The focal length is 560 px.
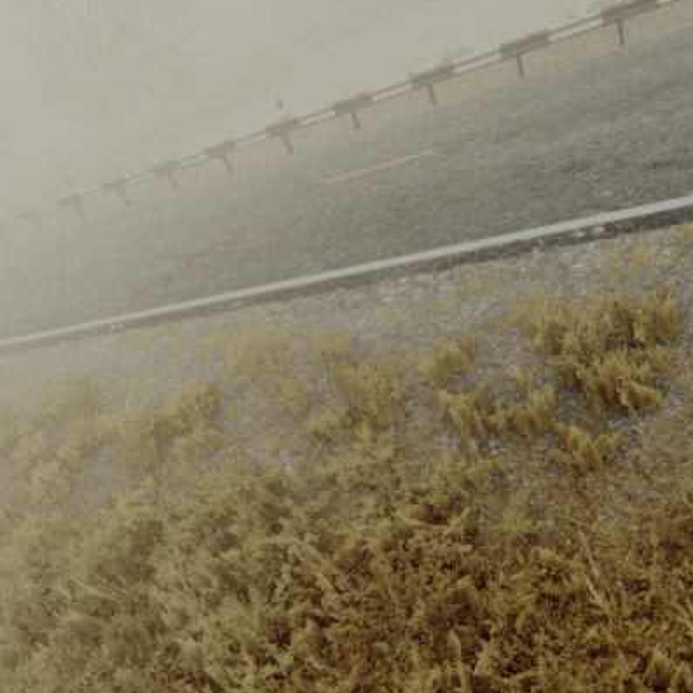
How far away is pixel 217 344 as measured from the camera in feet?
24.7

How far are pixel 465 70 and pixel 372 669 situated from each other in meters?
12.1

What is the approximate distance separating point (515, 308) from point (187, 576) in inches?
148

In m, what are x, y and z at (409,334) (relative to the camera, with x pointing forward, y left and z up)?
(6.04, -0.70, 0.13)

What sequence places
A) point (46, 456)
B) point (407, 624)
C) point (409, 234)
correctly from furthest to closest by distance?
point (409, 234)
point (46, 456)
point (407, 624)

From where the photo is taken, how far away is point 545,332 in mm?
4793

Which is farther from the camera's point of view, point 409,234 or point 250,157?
point 250,157

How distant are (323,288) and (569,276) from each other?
10.6 feet

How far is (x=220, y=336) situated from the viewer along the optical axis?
7.58 m

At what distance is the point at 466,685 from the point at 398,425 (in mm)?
2328

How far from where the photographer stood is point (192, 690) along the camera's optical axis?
12.4 ft

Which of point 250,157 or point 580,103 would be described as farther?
point 250,157

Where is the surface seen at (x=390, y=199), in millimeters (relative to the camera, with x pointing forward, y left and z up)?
(8845, -713, 2300)

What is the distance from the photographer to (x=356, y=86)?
78.0 ft

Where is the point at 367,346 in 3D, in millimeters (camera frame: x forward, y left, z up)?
(6175, -249, -4)

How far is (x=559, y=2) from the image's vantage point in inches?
865

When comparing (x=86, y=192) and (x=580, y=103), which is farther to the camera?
(x=86, y=192)

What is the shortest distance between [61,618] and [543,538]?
3729mm

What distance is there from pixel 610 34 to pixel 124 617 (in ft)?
48.8

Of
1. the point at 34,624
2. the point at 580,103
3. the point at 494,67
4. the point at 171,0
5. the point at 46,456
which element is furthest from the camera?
the point at 171,0

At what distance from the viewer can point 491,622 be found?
3024mm

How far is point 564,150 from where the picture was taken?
25.3 feet

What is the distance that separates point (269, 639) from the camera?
378cm
